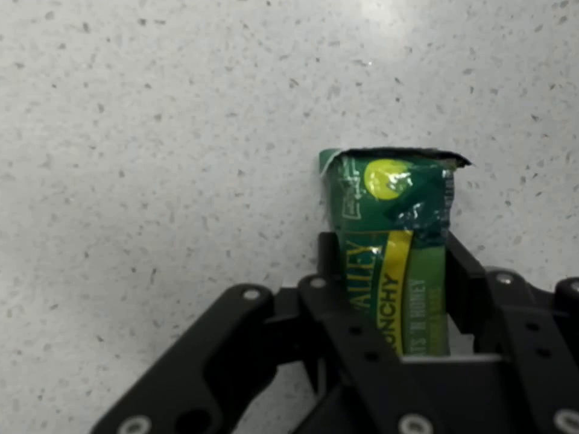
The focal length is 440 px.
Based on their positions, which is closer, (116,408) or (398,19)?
(116,408)

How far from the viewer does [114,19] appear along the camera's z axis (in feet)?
0.517

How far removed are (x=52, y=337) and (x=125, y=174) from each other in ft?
0.239

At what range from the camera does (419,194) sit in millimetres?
138

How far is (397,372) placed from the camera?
0.081 meters

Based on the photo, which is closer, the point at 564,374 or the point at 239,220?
the point at 564,374

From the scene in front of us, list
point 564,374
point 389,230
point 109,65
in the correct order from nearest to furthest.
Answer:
point 564,374 → point 389,230 → point 109,65

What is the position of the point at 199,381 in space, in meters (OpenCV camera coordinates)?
(-0.018, 0.032, 0.088)

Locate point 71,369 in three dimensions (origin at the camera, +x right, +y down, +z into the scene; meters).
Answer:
(-0.088, 0.062, 0.182)

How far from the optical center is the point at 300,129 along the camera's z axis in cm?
16.3

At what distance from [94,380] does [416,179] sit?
0.150m

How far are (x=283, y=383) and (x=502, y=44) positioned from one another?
0.155 metres

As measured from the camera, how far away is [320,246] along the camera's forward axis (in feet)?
0.503

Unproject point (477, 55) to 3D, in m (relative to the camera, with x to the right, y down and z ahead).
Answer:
(0.068, -0.059, 0.157)

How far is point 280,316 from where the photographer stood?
0.396ft

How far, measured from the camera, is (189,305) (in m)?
0.176

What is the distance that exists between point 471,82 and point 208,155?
0.101 meters

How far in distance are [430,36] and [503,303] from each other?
0.099 m

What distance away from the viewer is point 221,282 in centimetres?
17.4

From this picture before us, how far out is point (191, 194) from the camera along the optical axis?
16.8 cm

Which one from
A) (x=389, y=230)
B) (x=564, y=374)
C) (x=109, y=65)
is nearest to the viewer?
(x=564, y=374)

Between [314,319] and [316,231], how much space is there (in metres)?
0.066
